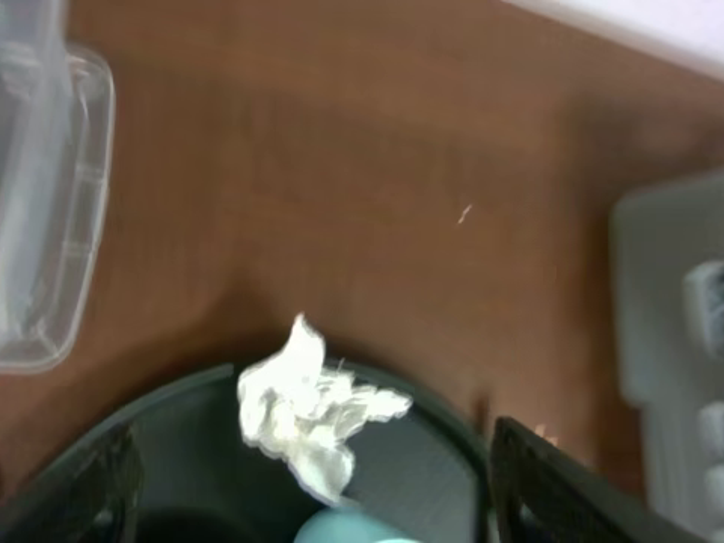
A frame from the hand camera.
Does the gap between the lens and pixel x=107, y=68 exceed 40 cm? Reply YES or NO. NO
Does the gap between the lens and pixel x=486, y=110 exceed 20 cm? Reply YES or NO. YES
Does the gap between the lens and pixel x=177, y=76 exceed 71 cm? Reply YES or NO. NO
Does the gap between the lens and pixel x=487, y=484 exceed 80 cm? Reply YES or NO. NO
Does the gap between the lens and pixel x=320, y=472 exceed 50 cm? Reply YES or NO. NO
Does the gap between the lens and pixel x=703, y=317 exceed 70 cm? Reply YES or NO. NO
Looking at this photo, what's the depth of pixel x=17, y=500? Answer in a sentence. It's about 6.0 cm away.
